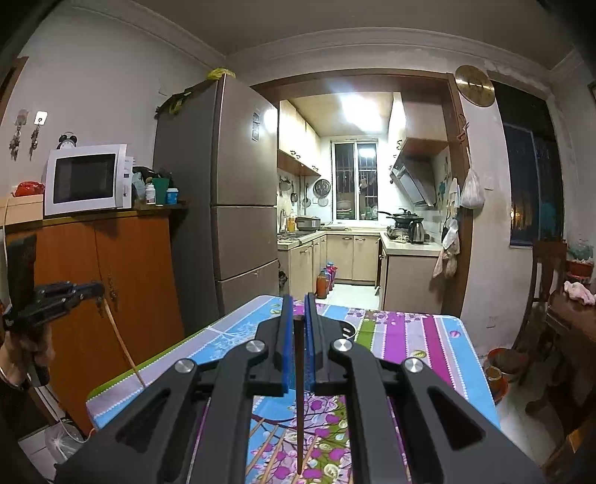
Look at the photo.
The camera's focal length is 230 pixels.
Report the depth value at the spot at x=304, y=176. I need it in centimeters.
359.9 cm.
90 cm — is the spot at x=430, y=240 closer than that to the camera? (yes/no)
no
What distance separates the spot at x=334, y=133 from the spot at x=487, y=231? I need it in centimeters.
My estimate is 286.2 cm.
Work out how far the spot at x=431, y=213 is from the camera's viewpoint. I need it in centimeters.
Around 217.3 cm.
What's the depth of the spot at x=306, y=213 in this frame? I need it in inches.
It's roughly 146.2 in from the lens.
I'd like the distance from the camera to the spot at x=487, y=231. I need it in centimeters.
I'd estimate 114.1 cm.
